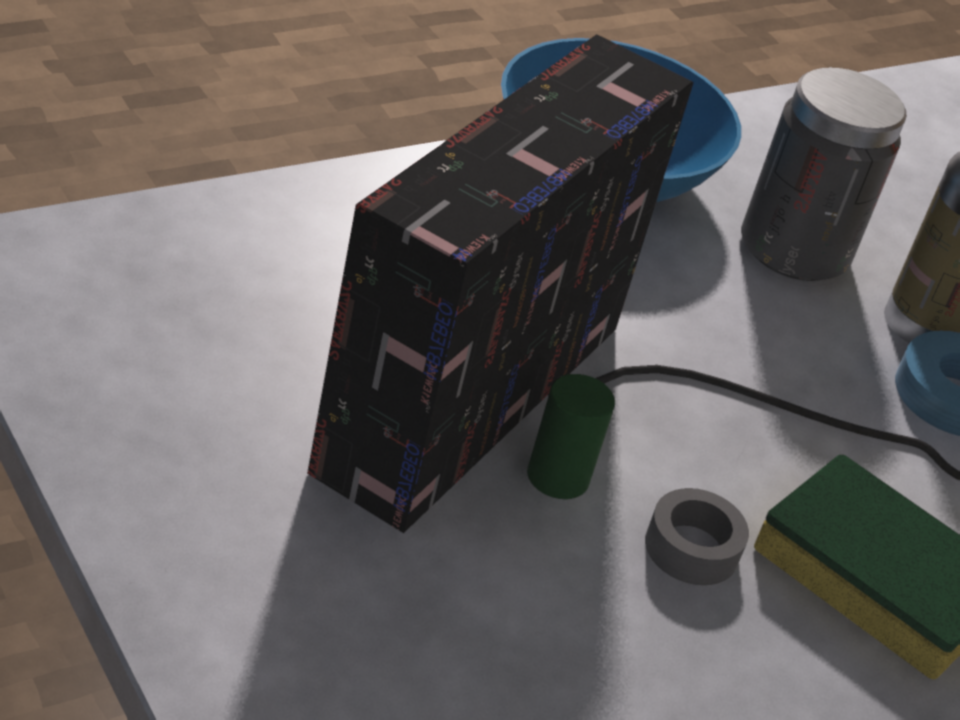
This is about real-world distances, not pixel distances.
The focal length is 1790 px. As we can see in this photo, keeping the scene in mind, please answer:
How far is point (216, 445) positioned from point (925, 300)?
1.413 feet

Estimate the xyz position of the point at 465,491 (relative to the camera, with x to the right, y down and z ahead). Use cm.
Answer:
(-0.7, 6.7, 90.6)

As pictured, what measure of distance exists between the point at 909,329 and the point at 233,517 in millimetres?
438

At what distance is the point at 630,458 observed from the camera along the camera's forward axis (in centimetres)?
94.8

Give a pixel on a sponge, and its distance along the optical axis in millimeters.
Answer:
(872, 560), 885 millimeters

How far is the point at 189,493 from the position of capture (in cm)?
86.9

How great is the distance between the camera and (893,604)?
86.5 centimetres

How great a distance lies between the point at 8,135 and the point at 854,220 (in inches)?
69.68

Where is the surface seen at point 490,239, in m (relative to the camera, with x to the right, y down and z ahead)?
(0.005, -0.053, 0.783)

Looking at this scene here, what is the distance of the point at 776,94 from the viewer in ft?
4.149

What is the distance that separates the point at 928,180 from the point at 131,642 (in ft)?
2.202

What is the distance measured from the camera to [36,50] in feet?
9.019

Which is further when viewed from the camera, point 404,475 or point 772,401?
point 772,401

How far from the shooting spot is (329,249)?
1034 mm

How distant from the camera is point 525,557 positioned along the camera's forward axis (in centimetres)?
87.9

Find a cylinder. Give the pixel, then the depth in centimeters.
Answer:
(570,436), 88.6 centimeters

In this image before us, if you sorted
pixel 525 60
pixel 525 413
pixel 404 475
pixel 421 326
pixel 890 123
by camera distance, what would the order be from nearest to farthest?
pixel 421 326, pixel 404 475, pixel 525 413, pixel 890 123, pixel 525 60

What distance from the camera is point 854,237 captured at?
1082 mm

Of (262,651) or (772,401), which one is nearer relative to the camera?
(262,651)
